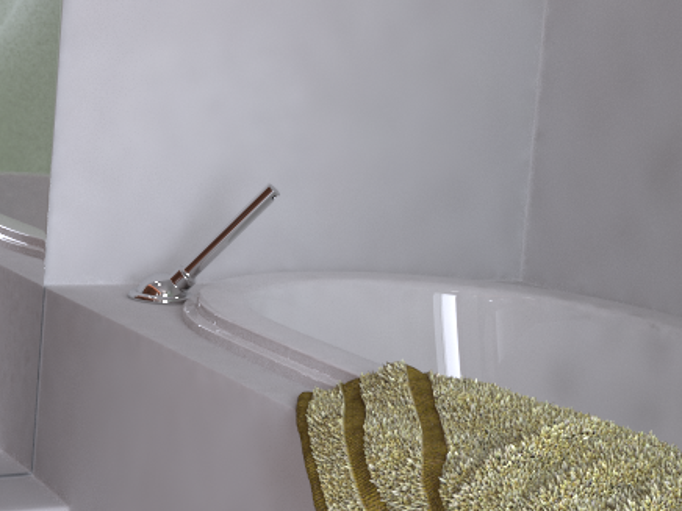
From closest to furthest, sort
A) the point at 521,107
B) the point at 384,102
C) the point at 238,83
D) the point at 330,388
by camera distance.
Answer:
the point at 330,388, the point at 238,83, the point at 384,102, the point at 521,107

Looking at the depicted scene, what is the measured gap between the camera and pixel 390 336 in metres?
2.53

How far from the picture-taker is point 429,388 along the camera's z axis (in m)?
1.60

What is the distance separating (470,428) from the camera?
1.48 metres

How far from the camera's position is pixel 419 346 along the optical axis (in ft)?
8.33

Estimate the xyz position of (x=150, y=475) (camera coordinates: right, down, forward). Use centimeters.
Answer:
(-27, 31, 198)

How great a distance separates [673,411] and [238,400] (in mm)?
853

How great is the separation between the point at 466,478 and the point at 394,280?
1.19 metres

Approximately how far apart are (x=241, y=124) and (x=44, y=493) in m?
0.73

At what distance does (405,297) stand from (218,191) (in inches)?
15.3

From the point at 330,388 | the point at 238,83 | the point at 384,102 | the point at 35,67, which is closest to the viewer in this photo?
the point at 330,388

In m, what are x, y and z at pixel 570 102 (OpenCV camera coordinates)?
(0.45, -0.30, 2.78)

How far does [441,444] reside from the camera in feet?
4.80

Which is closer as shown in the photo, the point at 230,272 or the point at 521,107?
the point at 230,272

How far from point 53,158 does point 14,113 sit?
0.37 ft

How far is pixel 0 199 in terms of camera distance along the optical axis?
7.34 ft

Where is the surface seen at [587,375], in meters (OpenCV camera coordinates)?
(0.41, 0.20, 2.46)

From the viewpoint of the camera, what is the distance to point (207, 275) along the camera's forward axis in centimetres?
250

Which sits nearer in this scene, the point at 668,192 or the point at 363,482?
the point at 363,482

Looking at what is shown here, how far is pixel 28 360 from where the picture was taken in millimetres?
2312

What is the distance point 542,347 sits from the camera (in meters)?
2.51

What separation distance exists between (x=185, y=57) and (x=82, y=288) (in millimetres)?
444
